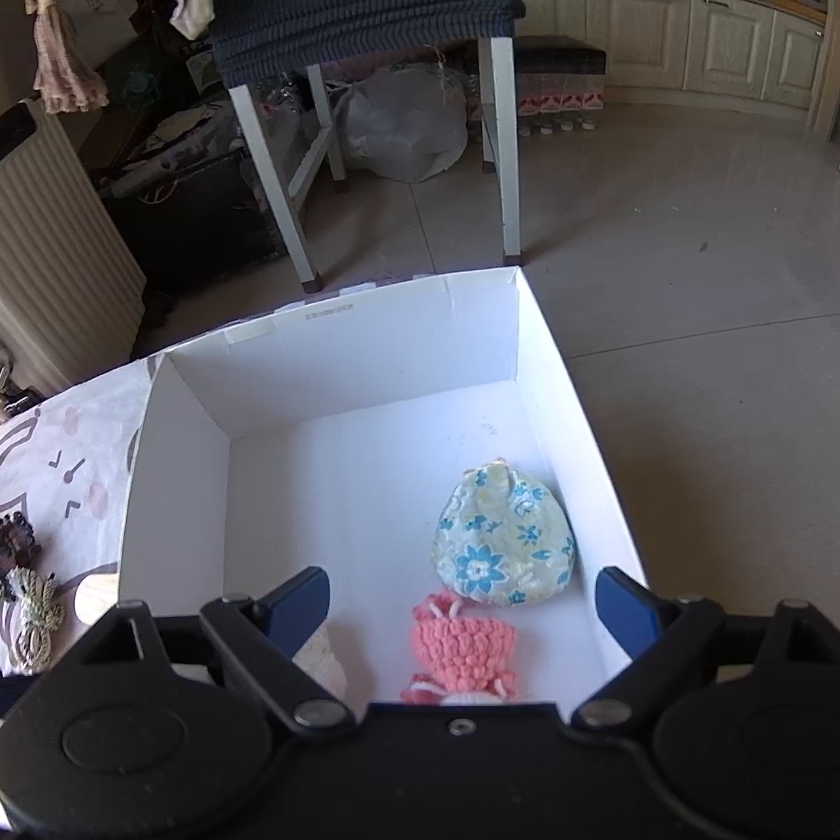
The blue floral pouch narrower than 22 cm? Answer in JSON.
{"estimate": true}
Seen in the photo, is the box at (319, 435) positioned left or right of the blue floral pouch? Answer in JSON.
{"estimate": "left"}
